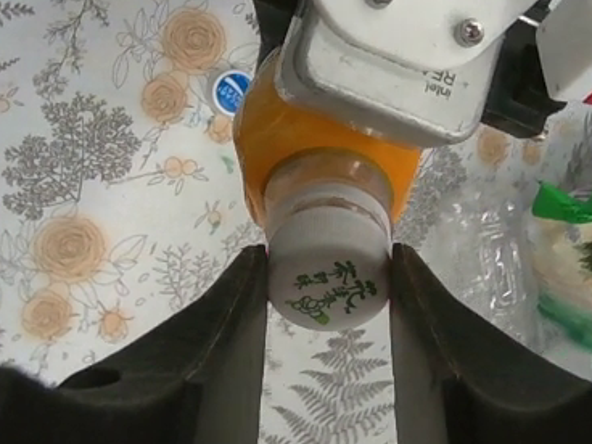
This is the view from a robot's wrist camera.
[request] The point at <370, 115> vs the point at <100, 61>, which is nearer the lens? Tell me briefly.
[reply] Should be the point at <370, 115>.
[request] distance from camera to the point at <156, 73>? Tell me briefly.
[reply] About 38.7 cm.
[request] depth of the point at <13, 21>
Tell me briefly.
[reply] Roughly 35.7 cm from the viewpoint.
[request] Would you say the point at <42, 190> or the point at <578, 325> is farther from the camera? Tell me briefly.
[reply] The point at <578, 325>, I'd say.
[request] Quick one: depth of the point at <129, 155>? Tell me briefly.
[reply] Its depth is about 39.0 cm.
